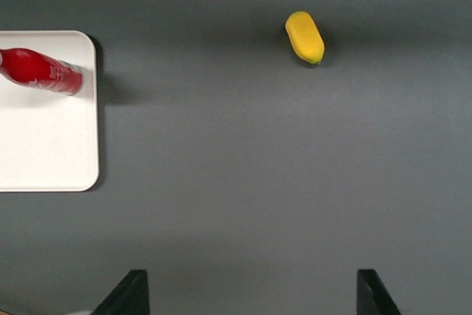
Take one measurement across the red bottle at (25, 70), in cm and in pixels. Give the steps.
Real size: about 4.8 cm
Opposite edges: (22, 85), (30, 50)
Size in the image = sqrt((30 - 22)^2 + (85 - 50)^2) = 36 px
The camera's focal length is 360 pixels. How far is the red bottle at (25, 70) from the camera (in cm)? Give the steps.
Depth = focal length * real size / size in the image = 360 * 4.8 / 36 = 48.0 cm
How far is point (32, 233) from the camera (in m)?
0.606
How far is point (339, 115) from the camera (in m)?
0.604
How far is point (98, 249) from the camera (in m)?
0.610
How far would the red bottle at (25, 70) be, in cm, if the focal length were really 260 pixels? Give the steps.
Depth = focal length * real size / size in the image = 260 * 4.8 / 36 = 34.7 cm
